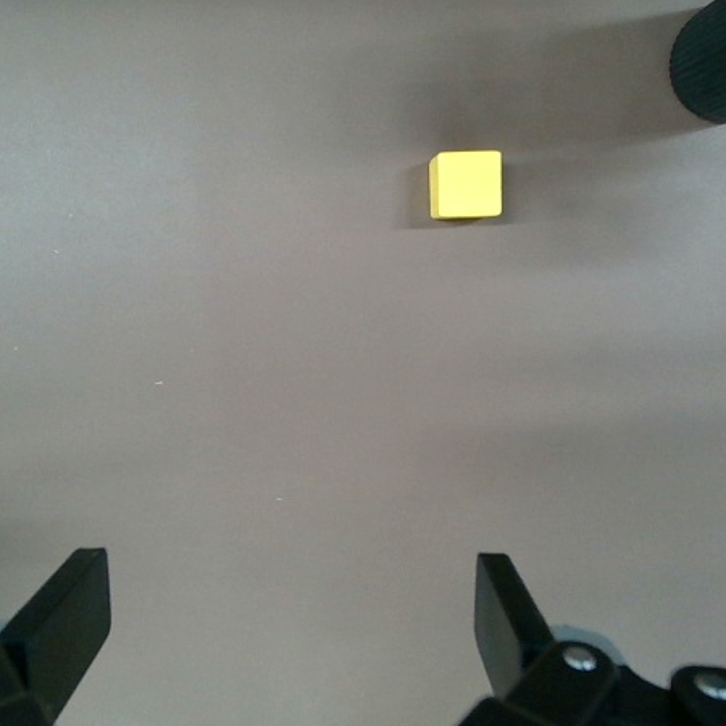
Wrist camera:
The distance from the gripper fingertips to the block is what?
Answer:
Around 38 cm.
